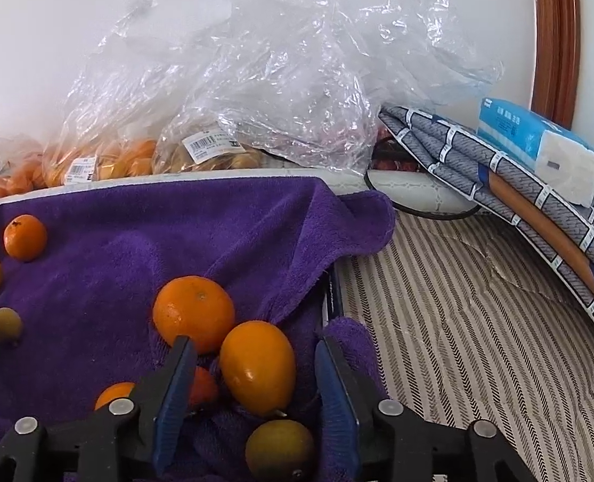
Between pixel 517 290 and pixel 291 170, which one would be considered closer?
pixel 517 290

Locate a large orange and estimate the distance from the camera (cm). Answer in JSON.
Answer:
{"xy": [192, 314], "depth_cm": 14.4}

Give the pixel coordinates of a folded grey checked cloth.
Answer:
(543, 219)

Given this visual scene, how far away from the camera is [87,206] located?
24.3 cm

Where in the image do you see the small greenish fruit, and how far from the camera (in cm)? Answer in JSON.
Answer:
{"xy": [5, 325], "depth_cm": 14.4}

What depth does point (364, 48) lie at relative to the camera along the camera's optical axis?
20.7 centimetres

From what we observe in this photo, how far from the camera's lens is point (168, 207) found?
9.58 inches

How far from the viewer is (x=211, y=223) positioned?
0.24 meters

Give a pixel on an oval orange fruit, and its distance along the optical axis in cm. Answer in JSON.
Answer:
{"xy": [258, 368], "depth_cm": 12.1}

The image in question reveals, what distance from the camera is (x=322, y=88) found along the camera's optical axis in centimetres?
25.9

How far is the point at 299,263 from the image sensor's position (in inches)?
7.20

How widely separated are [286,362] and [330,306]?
0.141 feet

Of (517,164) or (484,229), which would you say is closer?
(517,164)

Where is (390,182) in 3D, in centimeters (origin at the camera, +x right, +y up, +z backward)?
(7.7, 4.8, -26.0)

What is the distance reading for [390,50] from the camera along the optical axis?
0.19m

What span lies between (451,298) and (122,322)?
8.09 inches

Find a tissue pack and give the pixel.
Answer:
[536,149]

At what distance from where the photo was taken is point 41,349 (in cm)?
15.0

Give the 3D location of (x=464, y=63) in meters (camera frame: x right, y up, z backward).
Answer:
(0.107, 0.110, -0.163)

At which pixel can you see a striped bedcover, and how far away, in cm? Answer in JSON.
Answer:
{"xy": [488, 350], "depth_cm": 16.1}

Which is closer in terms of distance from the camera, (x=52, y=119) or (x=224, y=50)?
(x=224, y=50)

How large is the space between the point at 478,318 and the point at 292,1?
0.28m

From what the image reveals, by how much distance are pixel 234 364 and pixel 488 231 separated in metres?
0.24
